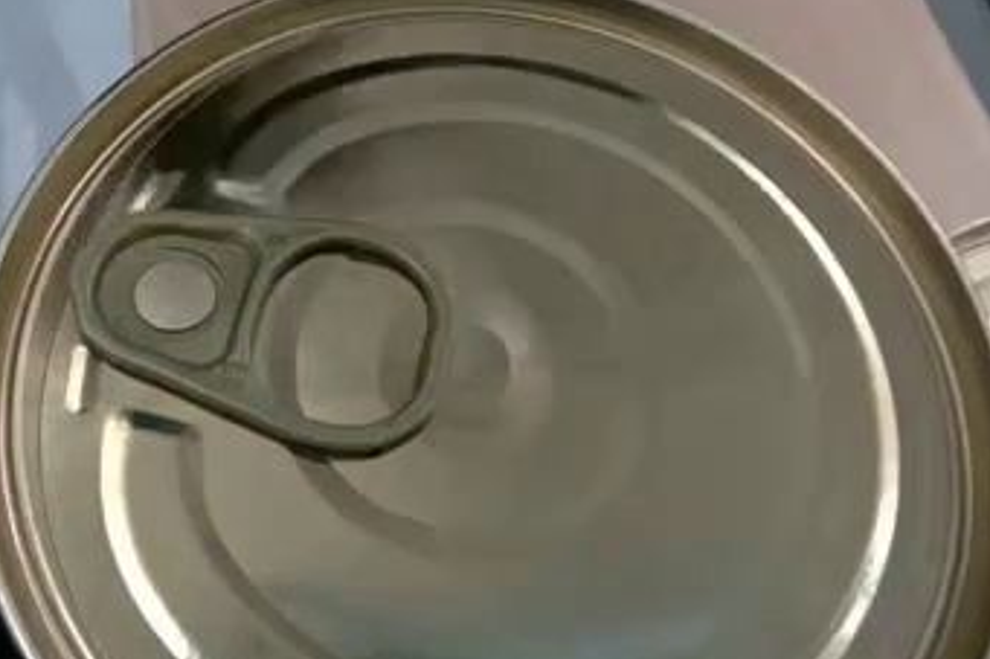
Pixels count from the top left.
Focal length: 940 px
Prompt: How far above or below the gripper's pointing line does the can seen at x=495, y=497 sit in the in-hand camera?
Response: Up by 1.6 centimeters

